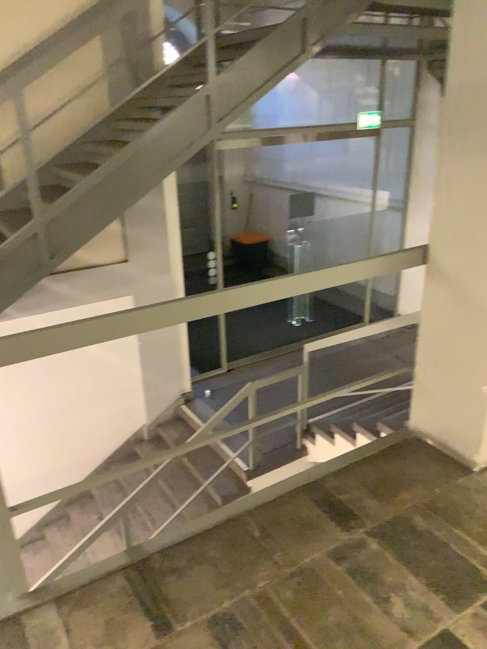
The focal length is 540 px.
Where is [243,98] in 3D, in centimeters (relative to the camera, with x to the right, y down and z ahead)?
(1, -159, 392)

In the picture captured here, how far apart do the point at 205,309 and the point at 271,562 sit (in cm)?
91

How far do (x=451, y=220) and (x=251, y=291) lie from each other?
2.87 ft

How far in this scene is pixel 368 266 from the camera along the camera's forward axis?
82.4 inches

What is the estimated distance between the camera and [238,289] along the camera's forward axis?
188 centimetres

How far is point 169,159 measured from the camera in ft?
12.4

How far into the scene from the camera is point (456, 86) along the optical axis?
199 centimetres

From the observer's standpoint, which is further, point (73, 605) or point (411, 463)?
point (411, 463)

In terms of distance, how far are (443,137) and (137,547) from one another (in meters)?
1.90

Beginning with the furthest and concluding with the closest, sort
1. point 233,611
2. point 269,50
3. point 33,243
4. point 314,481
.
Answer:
point 269,50, point 33,243, point 314,481, point 233,611

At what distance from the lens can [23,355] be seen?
152 centimetres

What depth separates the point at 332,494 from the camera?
7.09ft

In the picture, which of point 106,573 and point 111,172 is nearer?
point 106,573

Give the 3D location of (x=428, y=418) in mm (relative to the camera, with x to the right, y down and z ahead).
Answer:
(838, 454, 2426)

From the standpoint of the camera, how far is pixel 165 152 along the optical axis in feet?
12.3

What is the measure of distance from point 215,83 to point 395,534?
125 inches

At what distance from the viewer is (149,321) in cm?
163

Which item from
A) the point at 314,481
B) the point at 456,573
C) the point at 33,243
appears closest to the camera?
the point at 456,573

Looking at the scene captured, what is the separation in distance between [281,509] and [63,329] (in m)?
1.11

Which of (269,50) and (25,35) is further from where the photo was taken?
(25,35)

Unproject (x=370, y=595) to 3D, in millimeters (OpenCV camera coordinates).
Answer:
(410, 892, 1728)

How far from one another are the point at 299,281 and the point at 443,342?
769 mm

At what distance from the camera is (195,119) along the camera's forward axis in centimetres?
381
